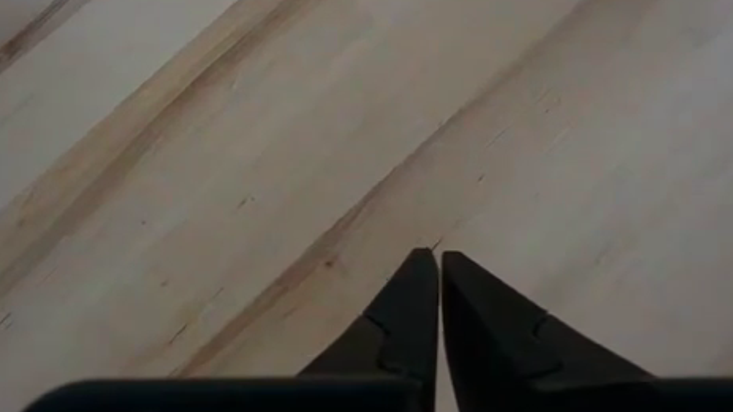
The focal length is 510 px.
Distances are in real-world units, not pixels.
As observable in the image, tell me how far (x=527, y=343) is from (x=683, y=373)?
148mm

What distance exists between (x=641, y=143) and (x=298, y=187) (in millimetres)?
129

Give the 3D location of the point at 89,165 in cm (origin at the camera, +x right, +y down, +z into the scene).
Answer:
(-10.8, -1.6, 20.5)

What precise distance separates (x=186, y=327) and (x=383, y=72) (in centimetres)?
12.1

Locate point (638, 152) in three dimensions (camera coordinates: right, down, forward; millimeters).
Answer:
(101, -20, 184)

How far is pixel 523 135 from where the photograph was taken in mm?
189

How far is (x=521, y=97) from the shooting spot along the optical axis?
19.0 centimetres

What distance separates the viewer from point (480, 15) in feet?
0.639

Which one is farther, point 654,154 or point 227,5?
point 227,5

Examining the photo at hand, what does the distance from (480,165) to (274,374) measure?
0.110m

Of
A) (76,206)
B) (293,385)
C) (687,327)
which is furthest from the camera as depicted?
(76,206)

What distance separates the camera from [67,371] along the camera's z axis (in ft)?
0.649

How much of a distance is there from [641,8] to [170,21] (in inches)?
7.32

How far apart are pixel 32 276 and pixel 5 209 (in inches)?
1.15

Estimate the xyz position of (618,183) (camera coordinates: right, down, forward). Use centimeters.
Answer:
(9.3, -0.8, 18.4)

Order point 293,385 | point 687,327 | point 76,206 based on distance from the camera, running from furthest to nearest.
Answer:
point 76,206 > point 687,327 > point 293,385

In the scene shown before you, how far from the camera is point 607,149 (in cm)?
18.5

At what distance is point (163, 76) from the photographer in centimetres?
20.6

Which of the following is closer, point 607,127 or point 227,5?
point 607,127

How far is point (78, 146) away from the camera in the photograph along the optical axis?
0.206 meters

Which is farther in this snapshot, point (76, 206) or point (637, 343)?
point (76, 206)

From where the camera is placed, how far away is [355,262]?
0.191 m

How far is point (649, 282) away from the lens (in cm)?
17.9
